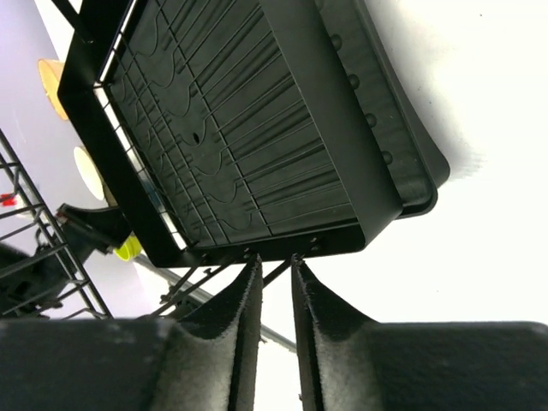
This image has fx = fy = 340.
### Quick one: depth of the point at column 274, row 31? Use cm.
18.9 centimeters

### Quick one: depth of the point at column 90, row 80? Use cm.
44.8 centimeters

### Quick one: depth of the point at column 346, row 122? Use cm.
21.3 centimeters

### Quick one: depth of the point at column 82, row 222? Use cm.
48.0 centimeters

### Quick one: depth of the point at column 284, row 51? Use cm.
19.0 centimeters

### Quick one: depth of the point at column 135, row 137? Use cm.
48.2 centimeters

